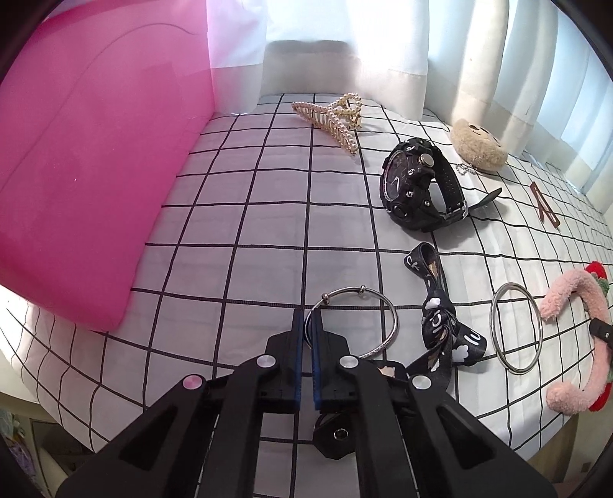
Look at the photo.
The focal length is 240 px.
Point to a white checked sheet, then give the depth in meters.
x=268, y=238, 0.155m
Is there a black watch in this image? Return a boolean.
True
